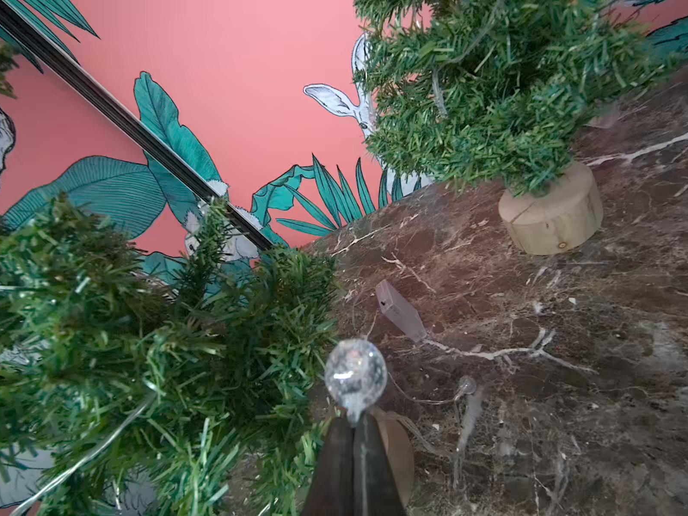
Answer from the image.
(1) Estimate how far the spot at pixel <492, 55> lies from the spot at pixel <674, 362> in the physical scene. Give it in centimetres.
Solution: Looks like 25.0 centimetres.
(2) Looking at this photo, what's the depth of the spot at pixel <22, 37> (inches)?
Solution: 26.3 inches or so.
